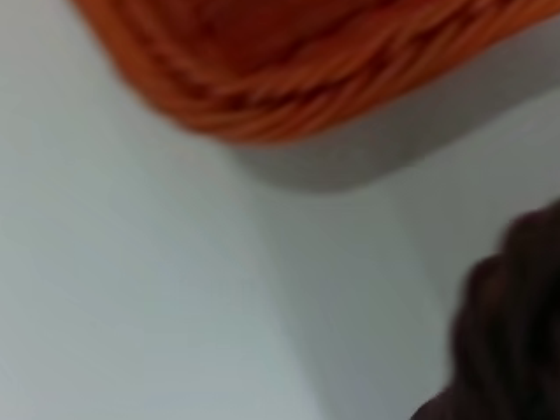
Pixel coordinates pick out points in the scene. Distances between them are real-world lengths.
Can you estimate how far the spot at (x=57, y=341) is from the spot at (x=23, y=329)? 0.4 in
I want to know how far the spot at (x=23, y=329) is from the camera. 12.0 in
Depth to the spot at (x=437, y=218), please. 13.0 in
